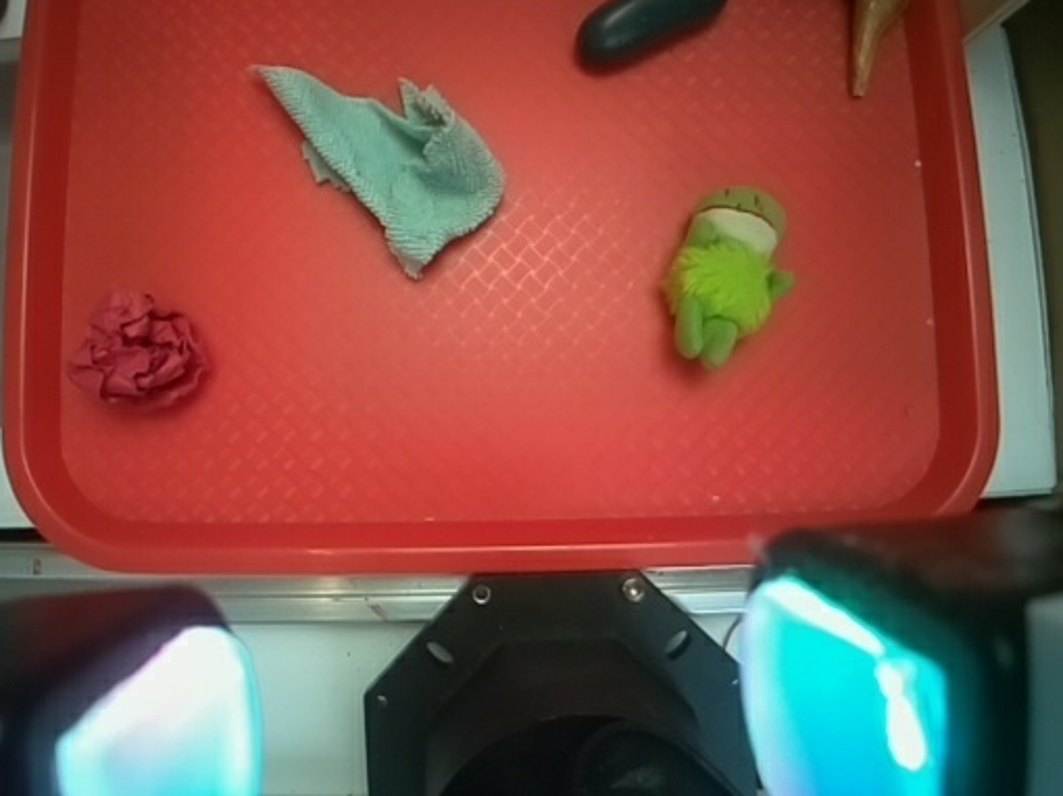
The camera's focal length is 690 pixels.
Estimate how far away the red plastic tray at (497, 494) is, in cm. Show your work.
Physical span ≈ 39.7 cm
Opposite edges: (11, 226), (980, 226)
Span in pixels = 980 − 11 = 969 px
Depth = focal length × physical span ÷ span in pixels = 690 × 39.7 ÷ 969 = 28.3 cm
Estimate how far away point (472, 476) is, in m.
0.278
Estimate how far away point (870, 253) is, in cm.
28.8
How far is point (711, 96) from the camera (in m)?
0.290
